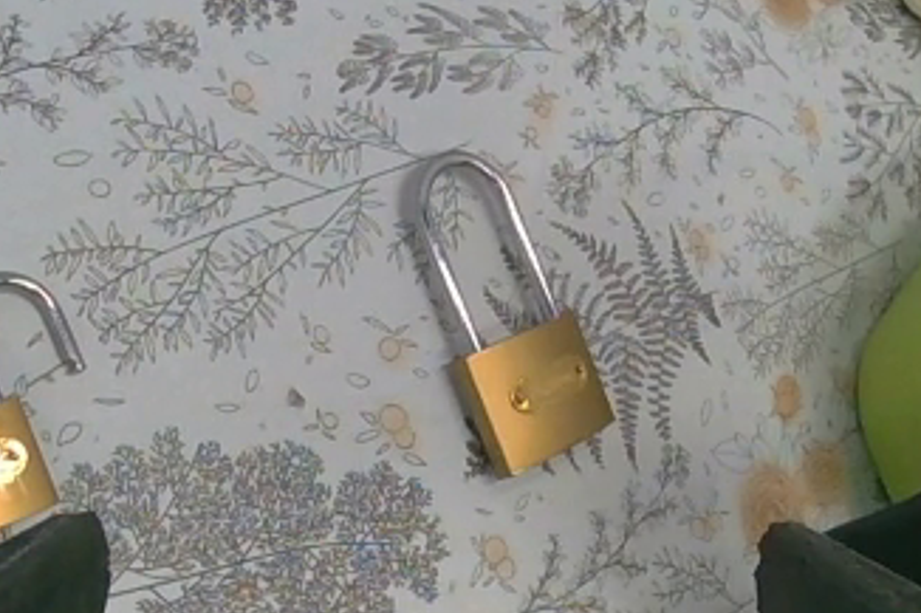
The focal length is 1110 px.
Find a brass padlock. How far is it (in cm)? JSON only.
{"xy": [532, 396], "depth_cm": 39.2}
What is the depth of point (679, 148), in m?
0.484
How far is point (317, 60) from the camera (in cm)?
38.0
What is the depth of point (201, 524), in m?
0.329
